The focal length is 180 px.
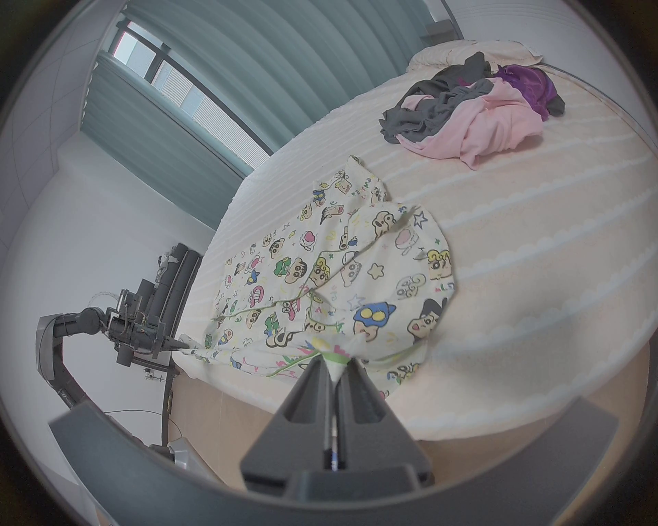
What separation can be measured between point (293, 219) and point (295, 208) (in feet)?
0.198

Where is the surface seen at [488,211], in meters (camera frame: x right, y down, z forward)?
(0.212, -0.069, 0.180)

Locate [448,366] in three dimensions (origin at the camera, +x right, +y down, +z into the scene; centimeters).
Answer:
(12.1, 10.4, 14.1)

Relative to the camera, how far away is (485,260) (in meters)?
0.163

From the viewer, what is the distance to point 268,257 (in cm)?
43.7

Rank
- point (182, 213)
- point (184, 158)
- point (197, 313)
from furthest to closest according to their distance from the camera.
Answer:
point (182, 213) → point (184, 158) → point (197, 313)

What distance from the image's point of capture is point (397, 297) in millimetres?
196

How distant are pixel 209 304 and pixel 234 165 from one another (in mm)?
1655

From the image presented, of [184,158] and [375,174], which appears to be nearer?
[375,174]

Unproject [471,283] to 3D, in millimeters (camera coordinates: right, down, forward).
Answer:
(159, 22, 164)

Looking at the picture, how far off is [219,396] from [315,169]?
147.5 centimetres

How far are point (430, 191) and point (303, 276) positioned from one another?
0.264m

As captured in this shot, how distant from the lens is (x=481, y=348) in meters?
0.130

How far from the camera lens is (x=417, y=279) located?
0.193 metres

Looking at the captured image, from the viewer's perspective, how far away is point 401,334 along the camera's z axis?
0.167 meters

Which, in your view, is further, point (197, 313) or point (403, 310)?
point (197, 313)

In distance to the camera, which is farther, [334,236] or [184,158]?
[184,158]

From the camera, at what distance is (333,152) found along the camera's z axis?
1.778 ft

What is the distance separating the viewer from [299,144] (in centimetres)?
89.8

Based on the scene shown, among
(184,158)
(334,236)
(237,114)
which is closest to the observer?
(334,236)

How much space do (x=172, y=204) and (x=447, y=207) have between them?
308.3cm

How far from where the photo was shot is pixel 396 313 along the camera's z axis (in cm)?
17.7

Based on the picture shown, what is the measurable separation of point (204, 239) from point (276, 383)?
8.970 feet
